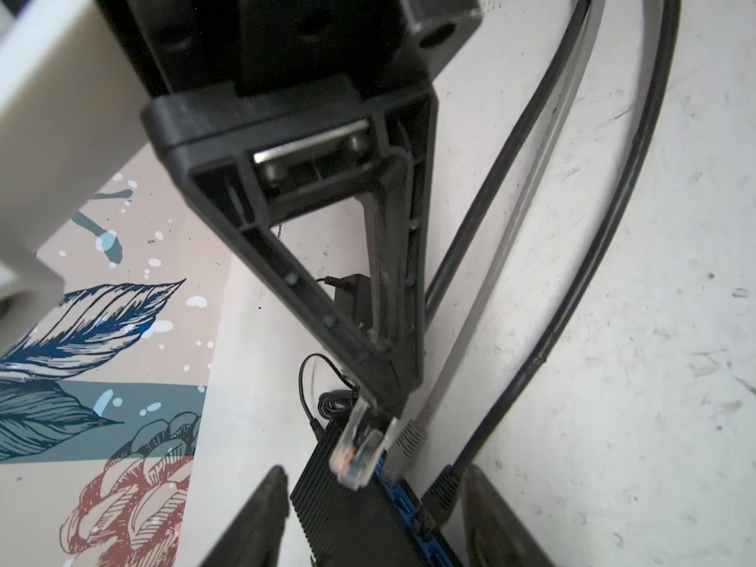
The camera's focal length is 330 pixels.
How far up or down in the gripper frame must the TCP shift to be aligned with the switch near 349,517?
102mm down
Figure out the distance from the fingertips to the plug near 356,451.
around 8mm
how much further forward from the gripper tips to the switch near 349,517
around 52mm
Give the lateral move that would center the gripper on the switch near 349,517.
10mm left
